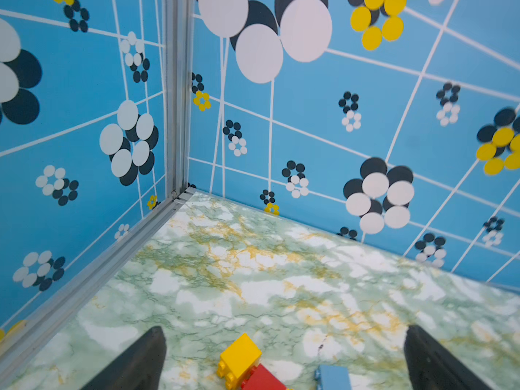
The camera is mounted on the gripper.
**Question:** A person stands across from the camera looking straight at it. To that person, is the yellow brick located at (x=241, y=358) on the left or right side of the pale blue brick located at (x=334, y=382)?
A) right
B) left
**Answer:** A) right

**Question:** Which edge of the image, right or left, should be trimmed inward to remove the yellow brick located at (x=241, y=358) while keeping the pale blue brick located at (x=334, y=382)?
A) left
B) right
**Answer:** A) left

